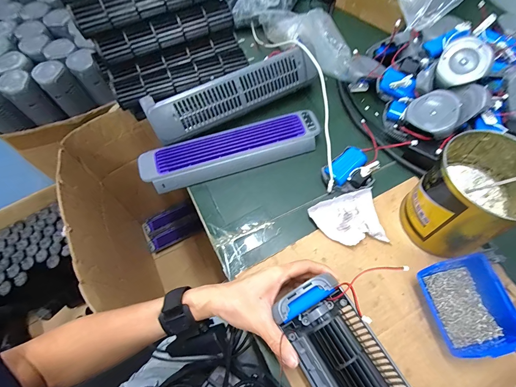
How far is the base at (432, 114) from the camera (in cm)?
44.7
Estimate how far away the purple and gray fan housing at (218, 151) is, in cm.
46.6
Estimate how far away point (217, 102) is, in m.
0.461
